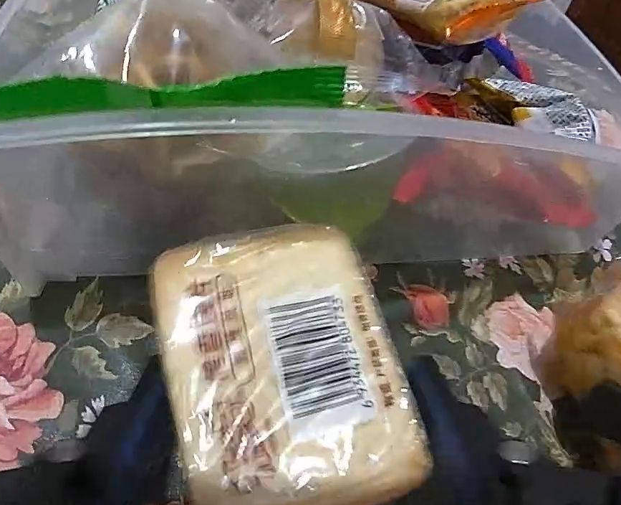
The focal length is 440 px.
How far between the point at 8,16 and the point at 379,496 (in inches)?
6.10

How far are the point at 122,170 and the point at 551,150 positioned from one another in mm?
111

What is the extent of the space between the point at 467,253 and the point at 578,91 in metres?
0.115

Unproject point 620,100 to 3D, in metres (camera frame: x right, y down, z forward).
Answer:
(0.149, -0.072, 0.163)

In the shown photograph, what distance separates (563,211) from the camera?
148 millimetres

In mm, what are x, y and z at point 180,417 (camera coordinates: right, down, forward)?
(-28, 36, 87)

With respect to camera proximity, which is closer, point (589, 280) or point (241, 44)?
point (241, 44)

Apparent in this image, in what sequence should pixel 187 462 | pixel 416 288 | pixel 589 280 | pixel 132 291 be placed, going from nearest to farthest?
1. pixel 187 462
2. pixel 132 291
3. pixel 416 288
4. pixel 589 280

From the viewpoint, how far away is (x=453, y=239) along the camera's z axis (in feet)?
0.507

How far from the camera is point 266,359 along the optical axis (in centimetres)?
9.7

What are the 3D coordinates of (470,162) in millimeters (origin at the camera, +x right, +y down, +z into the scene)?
(42, -24, 110)

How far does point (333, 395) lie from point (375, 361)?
14 millimetres

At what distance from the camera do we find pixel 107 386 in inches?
4.61

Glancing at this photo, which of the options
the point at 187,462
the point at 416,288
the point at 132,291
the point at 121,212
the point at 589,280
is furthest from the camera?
the point at 589,280

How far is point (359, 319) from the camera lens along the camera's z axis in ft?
0.351

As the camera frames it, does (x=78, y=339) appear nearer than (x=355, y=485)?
No

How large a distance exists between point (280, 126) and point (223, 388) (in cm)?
5.7

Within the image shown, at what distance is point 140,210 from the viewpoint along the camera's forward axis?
0.104 meters

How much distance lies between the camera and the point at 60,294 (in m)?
0.130

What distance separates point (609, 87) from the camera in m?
0.168

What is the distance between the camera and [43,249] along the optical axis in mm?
111

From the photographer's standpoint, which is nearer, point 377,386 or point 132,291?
point 377,386

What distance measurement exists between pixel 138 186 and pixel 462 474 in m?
0.091
